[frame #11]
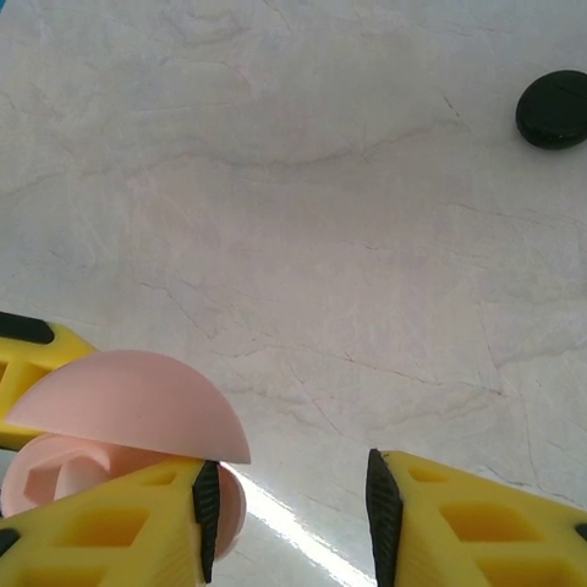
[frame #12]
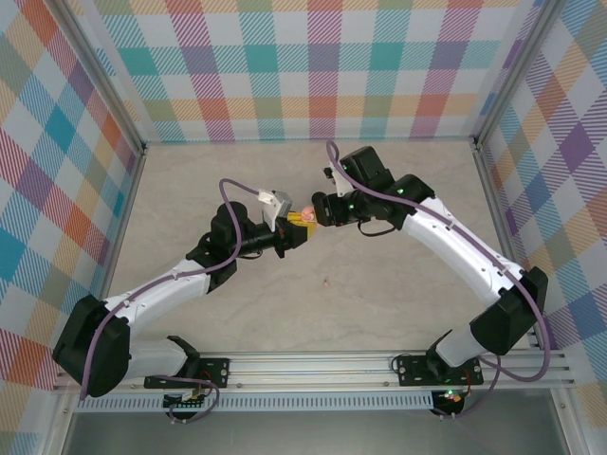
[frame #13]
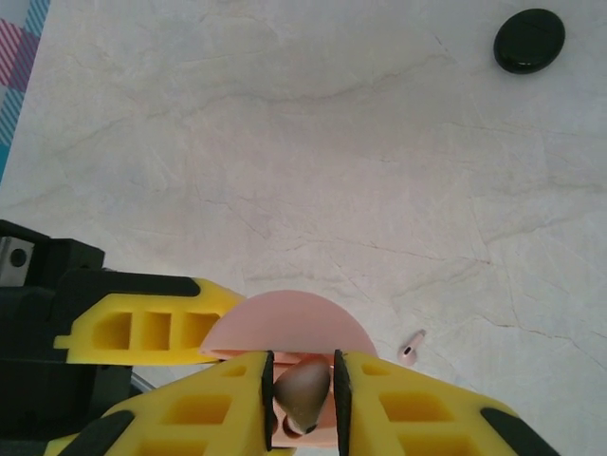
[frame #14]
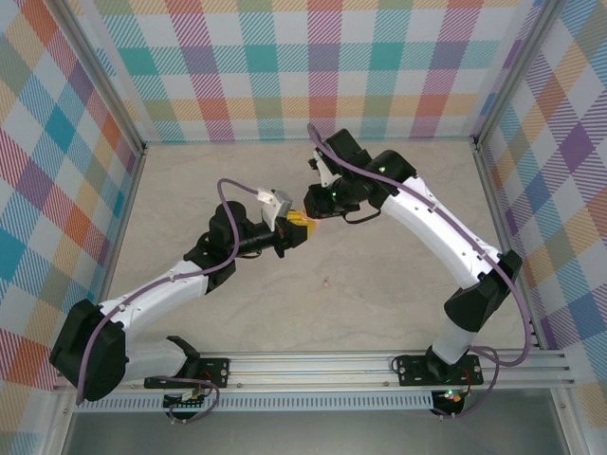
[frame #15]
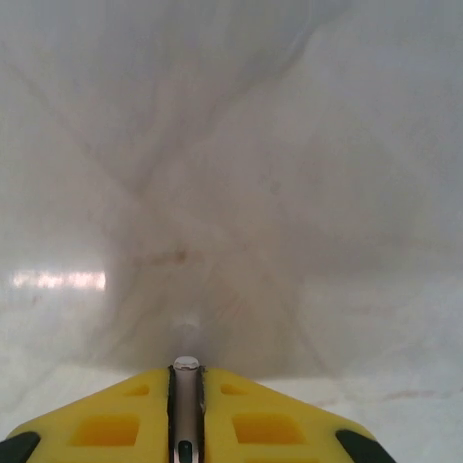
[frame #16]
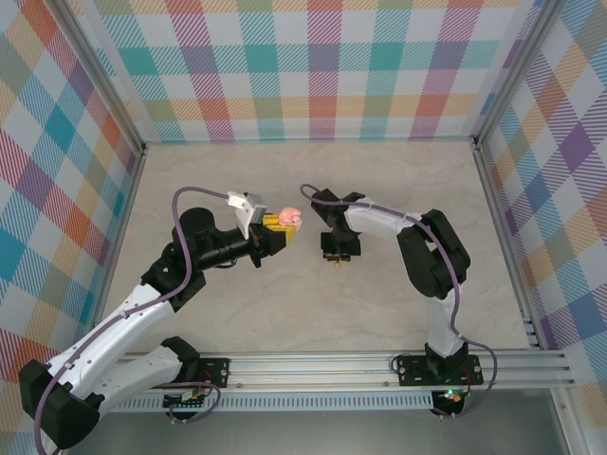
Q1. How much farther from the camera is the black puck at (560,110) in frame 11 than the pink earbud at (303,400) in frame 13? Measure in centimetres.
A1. 20.5 cm

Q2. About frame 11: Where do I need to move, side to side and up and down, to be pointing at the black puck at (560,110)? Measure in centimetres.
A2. right: 16.7 cm / up: 4.5 cm

